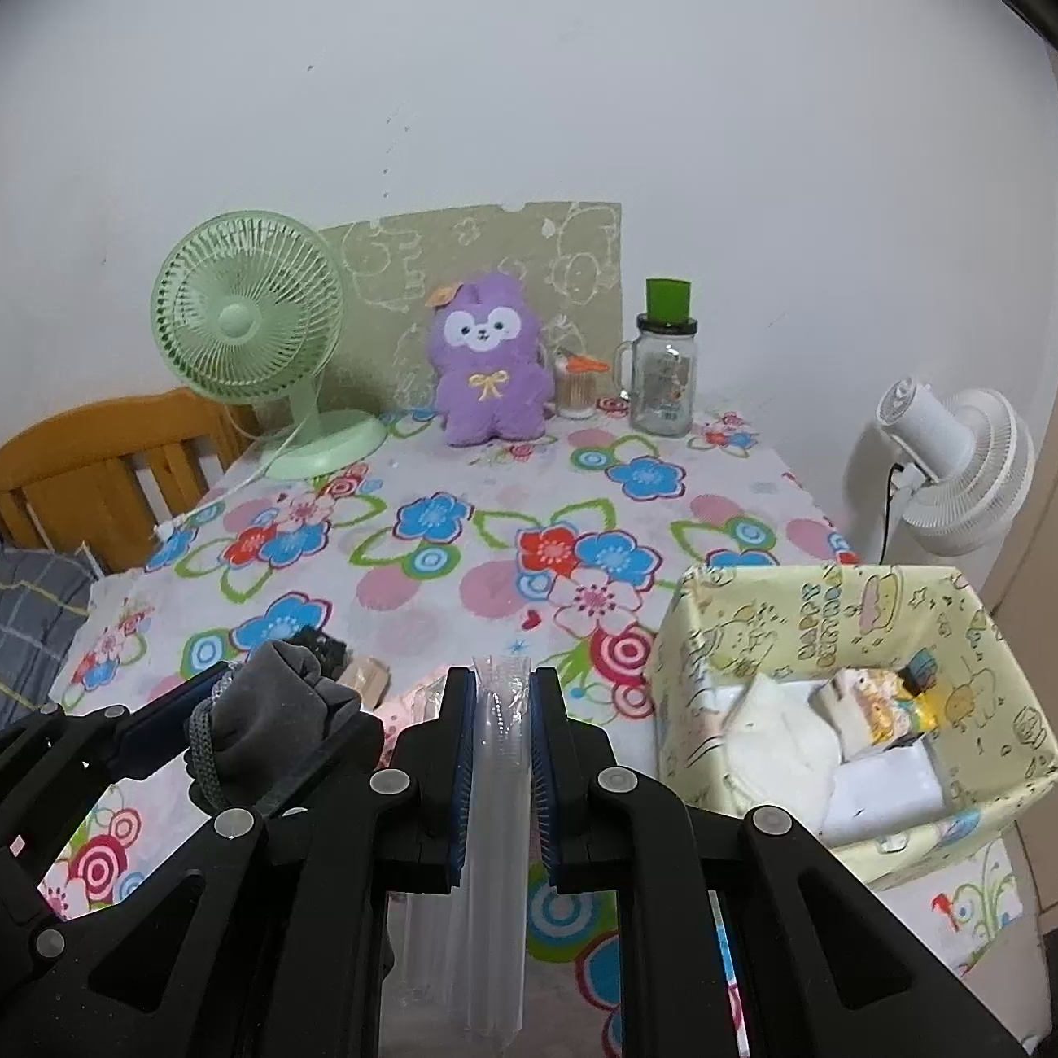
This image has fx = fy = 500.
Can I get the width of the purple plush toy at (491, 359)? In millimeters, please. roughly 133 mm
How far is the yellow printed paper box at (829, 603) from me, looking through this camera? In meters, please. I'd say 0.232 m.
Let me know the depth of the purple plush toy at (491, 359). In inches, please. I'd say 21.6 in.
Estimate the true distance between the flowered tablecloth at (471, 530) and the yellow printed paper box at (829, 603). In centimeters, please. Somewhere around 30.5 cm.
